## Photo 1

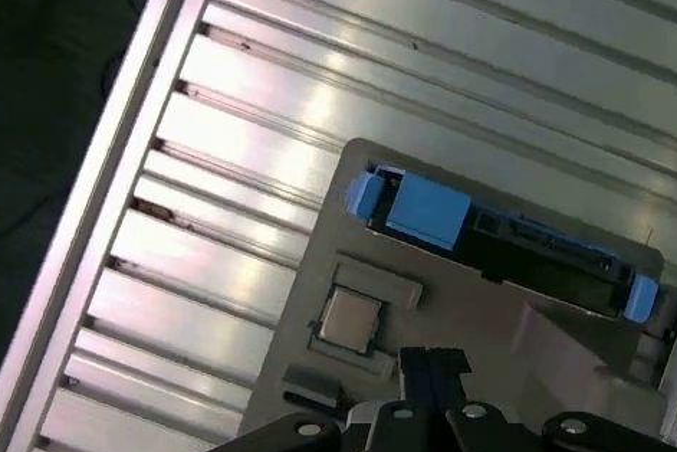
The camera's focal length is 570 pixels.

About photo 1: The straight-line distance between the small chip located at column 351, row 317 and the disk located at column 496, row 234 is sixteen centimetres.
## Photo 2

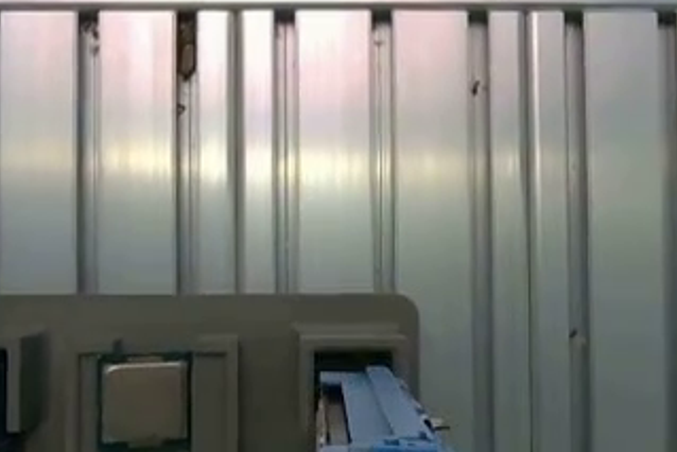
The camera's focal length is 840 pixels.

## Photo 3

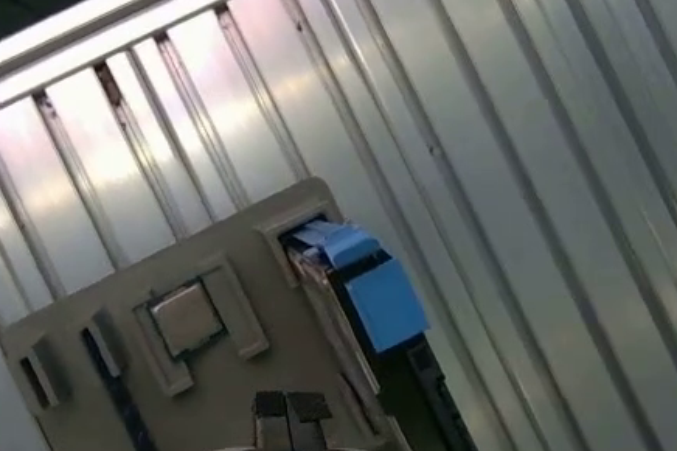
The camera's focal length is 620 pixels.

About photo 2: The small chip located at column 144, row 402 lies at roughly thirty-two centimetres from the camera.
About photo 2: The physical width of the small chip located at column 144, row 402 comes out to three centimetres.
